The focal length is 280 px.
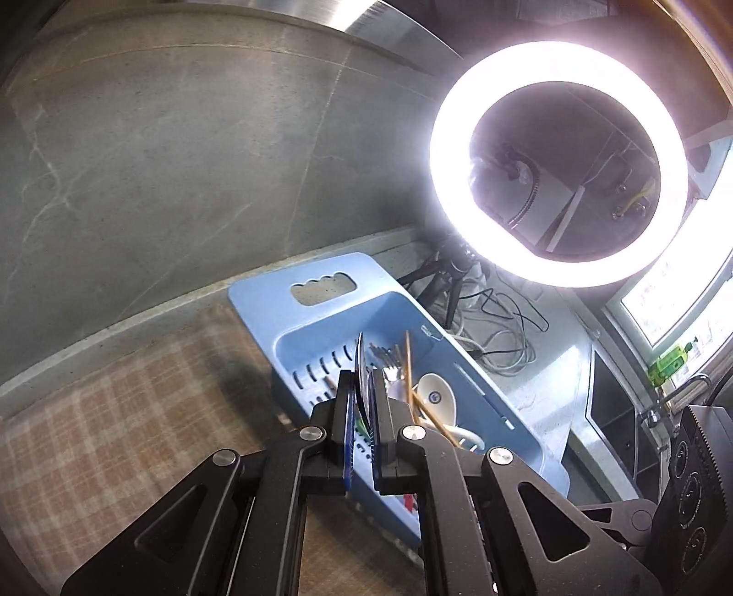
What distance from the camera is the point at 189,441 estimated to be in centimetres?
17.7

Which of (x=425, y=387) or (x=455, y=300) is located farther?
(x=455, y=300)

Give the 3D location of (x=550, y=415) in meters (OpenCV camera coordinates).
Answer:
(0.380, 0.219, 0.433)

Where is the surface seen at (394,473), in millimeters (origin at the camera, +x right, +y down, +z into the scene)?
(9, 44, 63)

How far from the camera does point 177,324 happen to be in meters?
0.287

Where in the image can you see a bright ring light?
[559,161]

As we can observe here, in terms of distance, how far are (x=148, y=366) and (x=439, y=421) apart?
30.3cm

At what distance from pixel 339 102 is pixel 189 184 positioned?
176mm

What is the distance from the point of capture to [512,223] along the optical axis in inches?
10.12

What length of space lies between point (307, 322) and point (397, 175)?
0.314m

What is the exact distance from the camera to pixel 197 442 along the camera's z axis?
7.10 inches

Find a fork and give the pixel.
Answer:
[390, 367]

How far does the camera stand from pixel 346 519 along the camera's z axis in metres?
0.181

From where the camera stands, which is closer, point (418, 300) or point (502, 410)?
point (502, 410)

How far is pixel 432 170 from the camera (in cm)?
23.5

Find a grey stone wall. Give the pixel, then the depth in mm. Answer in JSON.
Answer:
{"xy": [161, 184], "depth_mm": 183}

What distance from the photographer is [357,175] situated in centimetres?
36.5

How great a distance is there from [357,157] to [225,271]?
0.739 feet

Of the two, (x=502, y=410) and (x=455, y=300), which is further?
(x=455, y=300)

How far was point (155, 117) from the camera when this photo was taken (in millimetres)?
135
